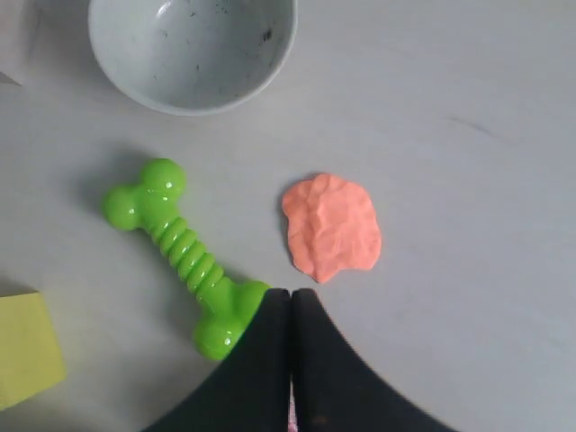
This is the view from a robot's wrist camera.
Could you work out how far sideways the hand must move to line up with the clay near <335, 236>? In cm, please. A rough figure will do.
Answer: 3 to the right
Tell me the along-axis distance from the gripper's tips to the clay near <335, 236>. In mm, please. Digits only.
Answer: 170
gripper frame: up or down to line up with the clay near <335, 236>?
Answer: down
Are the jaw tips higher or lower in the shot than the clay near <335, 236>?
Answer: lower
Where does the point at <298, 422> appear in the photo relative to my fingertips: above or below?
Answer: below
